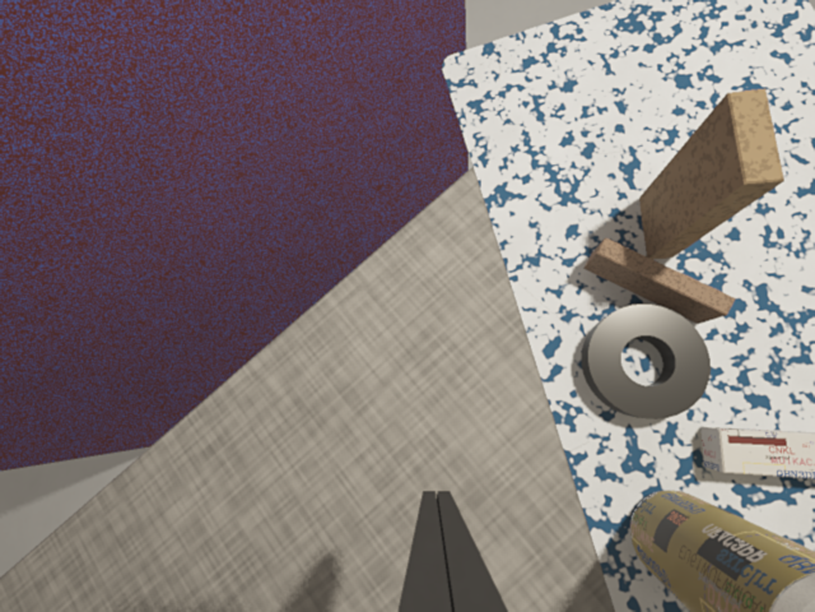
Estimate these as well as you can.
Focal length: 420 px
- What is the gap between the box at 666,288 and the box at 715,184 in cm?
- 1.4 cm
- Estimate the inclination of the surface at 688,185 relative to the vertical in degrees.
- 0°
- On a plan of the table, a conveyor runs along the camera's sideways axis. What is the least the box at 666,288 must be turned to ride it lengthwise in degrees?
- 31°
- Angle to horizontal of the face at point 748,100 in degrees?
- 0°
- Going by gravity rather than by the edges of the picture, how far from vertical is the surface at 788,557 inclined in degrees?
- 0°
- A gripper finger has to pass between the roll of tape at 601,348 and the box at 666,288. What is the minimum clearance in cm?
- 0.6 cm
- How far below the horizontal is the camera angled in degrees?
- 75°
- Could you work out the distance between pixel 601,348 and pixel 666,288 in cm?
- 5.3 cm
